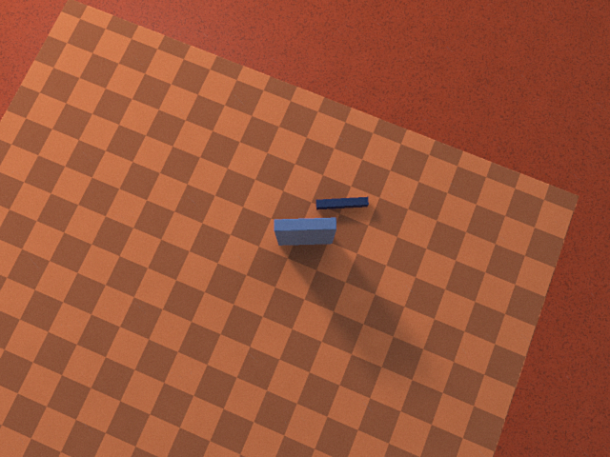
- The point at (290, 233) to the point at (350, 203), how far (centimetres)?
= 13.8
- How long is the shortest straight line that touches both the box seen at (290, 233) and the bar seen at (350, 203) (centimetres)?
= 3.9
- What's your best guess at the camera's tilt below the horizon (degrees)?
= 79
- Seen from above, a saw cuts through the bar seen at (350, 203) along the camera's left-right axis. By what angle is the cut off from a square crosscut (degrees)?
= 87
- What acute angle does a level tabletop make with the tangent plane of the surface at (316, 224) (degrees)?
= 0
